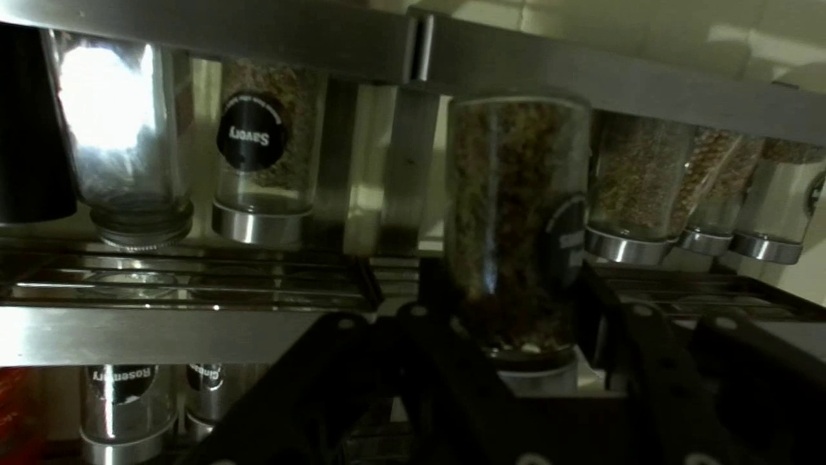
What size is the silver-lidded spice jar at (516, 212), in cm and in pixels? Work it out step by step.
True span: about 8.1 cm
Endpoints: (511, 372), (520, 93)
Span in pixels = sqrt((520 - 511)^2 + (372 - 93)^2) = 279 px
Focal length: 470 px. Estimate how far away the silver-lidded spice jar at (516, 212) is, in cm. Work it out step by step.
Depth = focal length * true span / span in pixels = 470 * 8.1 / 279 = 13.6 cm
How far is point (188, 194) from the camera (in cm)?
23.2
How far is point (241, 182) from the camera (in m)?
0.198
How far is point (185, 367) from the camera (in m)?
0.257
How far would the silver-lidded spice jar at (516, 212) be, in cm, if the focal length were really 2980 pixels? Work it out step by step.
Depth = focal length * true span / span in pixels = 2980 * 8.1 / 279 = 86.5 cm
